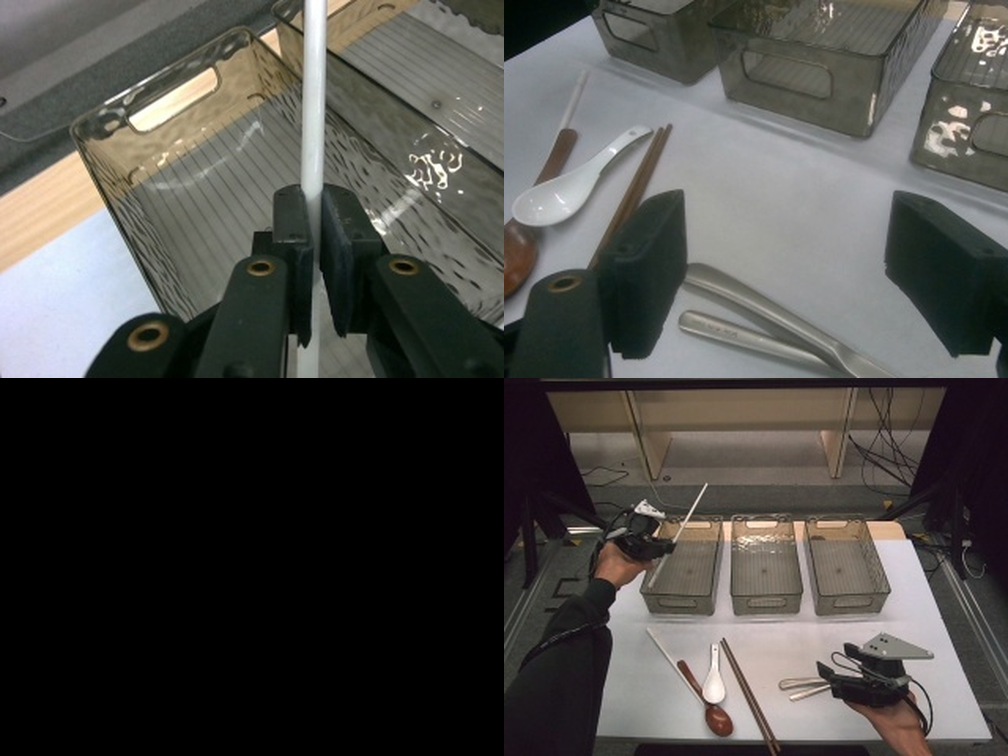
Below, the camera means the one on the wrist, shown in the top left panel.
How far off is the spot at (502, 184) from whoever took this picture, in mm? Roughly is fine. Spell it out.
one hundred eighty-one millimetres
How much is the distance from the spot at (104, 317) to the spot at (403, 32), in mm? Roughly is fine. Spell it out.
three hundred seventy-six millimetres
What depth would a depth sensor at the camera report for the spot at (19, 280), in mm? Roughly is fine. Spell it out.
two hundred ninety-six millimetres
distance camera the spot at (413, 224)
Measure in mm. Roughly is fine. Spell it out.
two hundred fourteen millimetres
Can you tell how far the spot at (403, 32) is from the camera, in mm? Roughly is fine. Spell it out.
three hundred thirty-five millimetres
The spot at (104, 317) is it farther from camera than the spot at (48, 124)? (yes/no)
no
